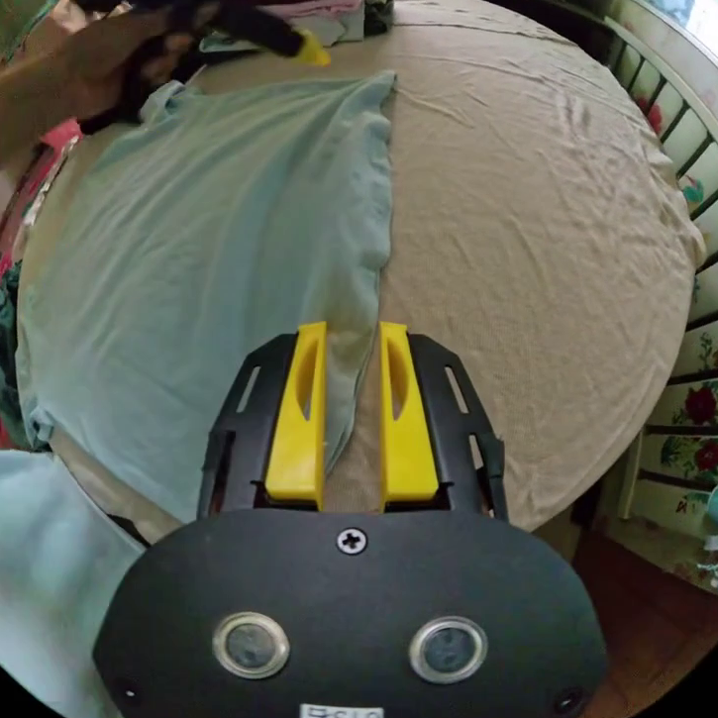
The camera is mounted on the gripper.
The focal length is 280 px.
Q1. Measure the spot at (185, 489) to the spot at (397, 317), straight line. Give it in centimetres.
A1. 21 centimetres

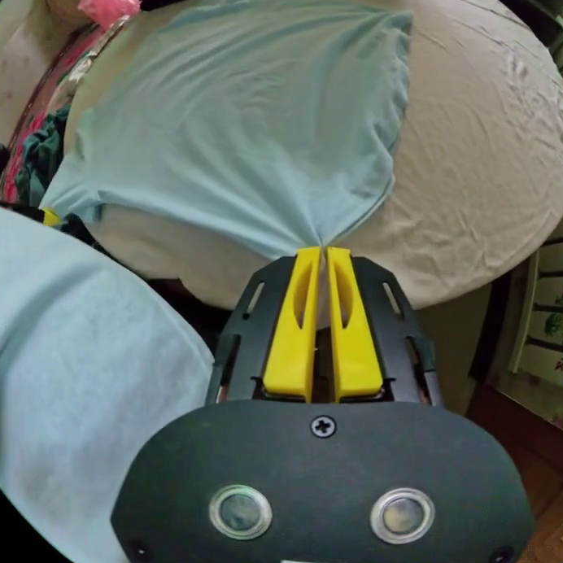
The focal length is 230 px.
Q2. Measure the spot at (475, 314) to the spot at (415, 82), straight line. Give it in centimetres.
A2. 110 centimetres

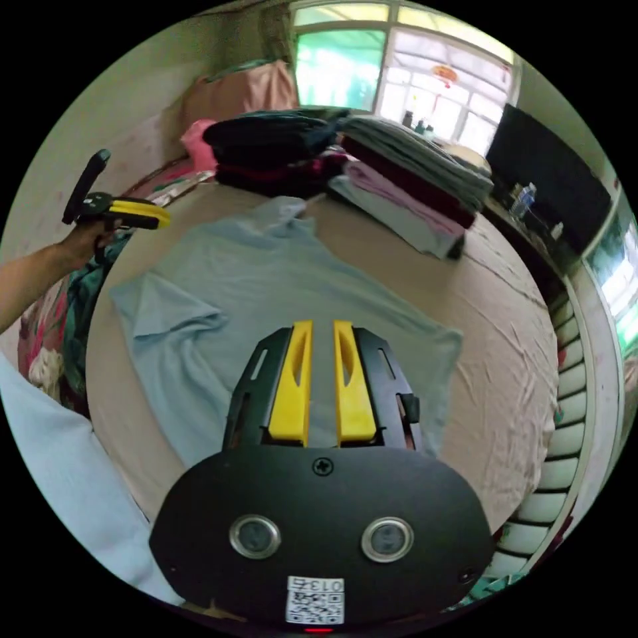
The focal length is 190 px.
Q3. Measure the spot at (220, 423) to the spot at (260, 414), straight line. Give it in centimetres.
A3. 16 centimetres

